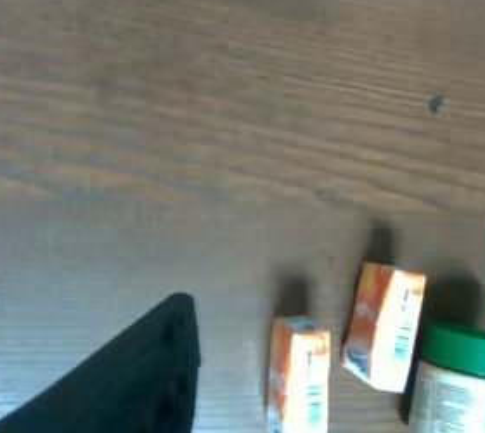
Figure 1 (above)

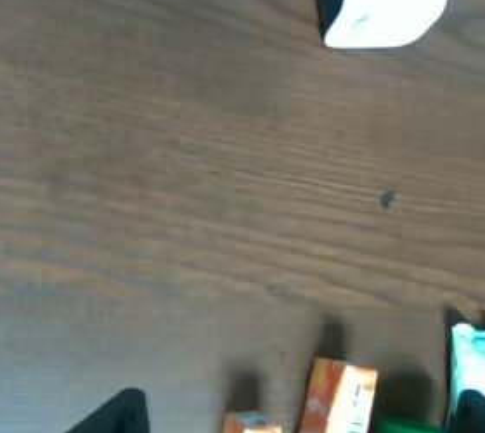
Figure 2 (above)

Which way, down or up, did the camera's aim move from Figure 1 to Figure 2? up
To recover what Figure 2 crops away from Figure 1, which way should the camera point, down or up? down
